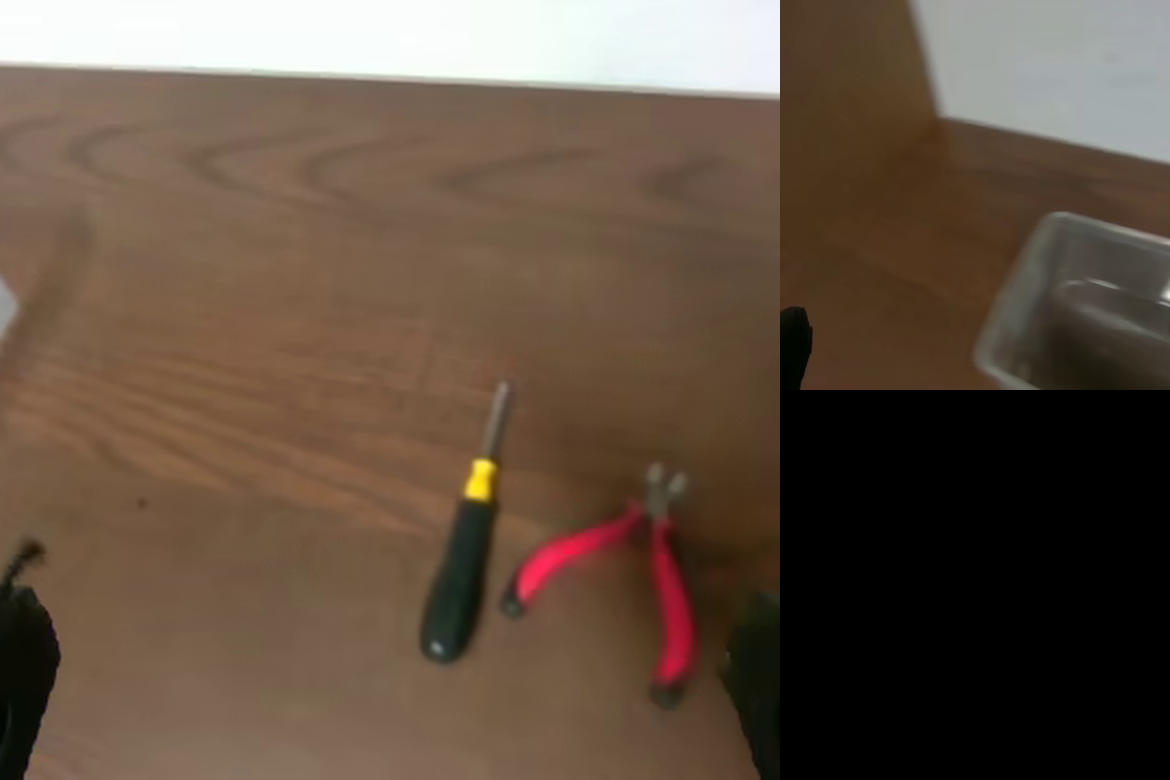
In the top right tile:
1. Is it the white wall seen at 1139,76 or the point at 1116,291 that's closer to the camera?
It's the point at 1116,291.
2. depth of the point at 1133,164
That's 56.7 cm.
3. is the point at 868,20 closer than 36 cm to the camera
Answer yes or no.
no
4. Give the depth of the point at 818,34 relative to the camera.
48.9 cm.
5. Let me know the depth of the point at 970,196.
It's about 57.5 cm away.
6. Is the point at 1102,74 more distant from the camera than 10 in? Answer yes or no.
yes
